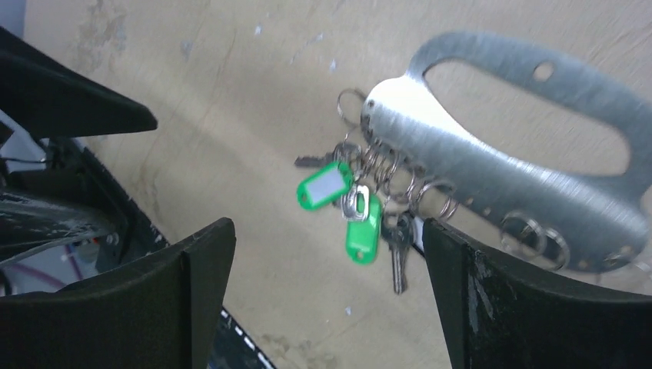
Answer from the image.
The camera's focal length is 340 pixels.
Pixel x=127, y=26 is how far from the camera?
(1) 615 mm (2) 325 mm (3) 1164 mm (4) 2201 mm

(2) 325 mm

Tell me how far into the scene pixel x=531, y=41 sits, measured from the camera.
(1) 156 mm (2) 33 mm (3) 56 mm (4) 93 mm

(1) 156 mm

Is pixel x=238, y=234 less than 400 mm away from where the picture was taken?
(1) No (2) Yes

(2) Yes

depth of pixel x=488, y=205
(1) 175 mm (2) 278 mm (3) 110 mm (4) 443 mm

(1) 175 mm

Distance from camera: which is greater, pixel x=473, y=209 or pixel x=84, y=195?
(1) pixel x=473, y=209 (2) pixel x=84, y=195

(2) pixel x=84, y=195

